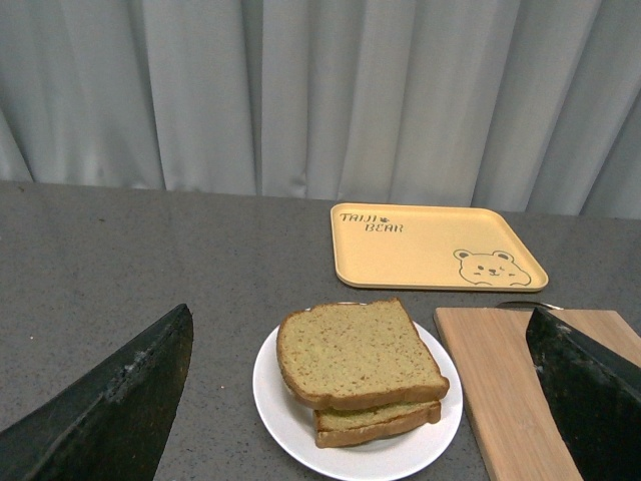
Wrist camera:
Of the two, the surface at 62,124 and the surface at 374,395, which is closest to the camera?

the surface at 374,395

From where this photo was taken, how far away is the surface at 307,117?

about 681 millimetres

Next, the distance between the surface at 374,395 and the surface at 307,117.

about 496 millimetres

depth of the surface at 173,194

about 747 millimetres

